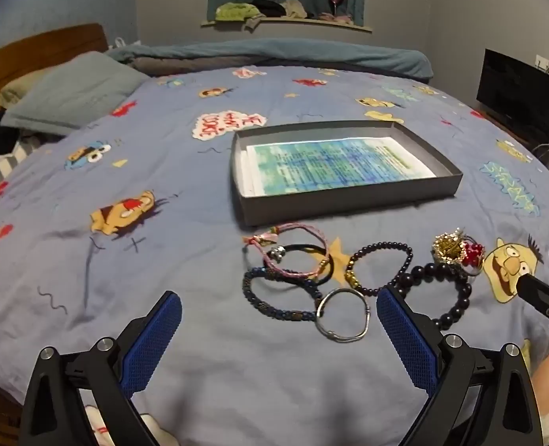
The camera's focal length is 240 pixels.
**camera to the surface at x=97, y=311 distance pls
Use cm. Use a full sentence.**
The surface at x=97, y=311 is at a depth of 17.5 centimeters.

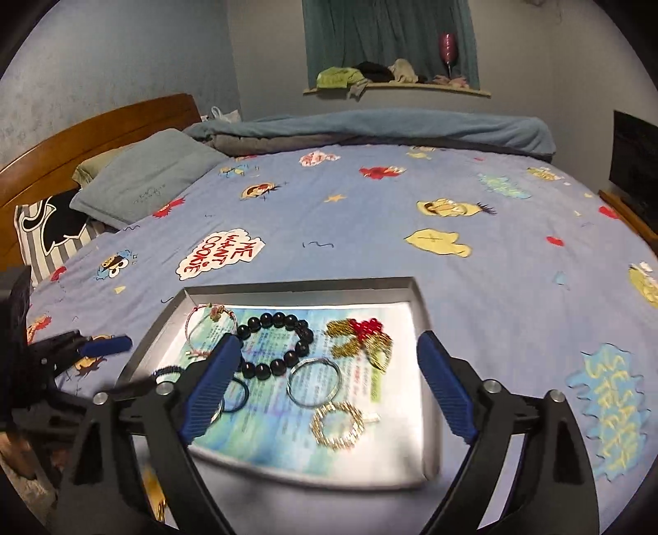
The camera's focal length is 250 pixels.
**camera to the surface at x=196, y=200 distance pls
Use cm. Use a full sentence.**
The surface at x=196, y=200 is at a depth of 67.7 centimeters.

